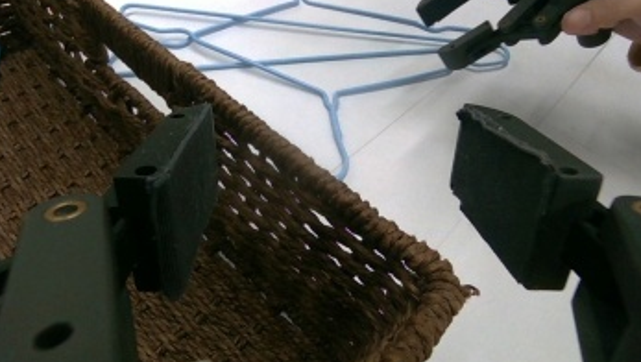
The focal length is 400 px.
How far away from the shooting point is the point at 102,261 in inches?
2.39

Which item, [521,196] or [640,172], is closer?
[521,196]

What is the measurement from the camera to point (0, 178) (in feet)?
0.81

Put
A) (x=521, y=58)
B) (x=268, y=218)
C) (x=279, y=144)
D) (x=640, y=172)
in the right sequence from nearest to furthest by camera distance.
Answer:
(x=279, y=144) → (x=268, y=218) → (x=640, y=172) → (x=521, y=58)

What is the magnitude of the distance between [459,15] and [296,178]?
411 millimetres

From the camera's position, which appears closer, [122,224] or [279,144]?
[122,224]

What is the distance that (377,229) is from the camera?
0.14 meters

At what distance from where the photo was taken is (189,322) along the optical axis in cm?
21.6

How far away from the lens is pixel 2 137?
26.5 centimetres

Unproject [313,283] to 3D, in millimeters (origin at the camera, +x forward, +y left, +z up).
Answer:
(184, 3, -47)

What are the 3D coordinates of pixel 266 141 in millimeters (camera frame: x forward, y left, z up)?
(158, 21, 16)

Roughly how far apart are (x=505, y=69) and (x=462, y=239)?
0.23 meters

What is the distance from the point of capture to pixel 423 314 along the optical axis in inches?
4.66

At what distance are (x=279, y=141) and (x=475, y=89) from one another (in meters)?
0.30

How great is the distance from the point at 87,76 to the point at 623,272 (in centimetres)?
28.0

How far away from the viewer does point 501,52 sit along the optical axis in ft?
1.44

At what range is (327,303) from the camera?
0.18m

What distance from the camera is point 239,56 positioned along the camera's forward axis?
359 millimetres

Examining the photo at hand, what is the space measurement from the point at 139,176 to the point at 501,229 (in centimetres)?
7.9

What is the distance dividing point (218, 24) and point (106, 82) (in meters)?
0.17

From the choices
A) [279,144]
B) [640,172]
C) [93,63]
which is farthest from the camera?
[640,172]

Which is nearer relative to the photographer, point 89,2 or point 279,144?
point 279,144

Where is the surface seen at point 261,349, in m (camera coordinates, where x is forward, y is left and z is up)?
(0.215, 0.032, -0.090)
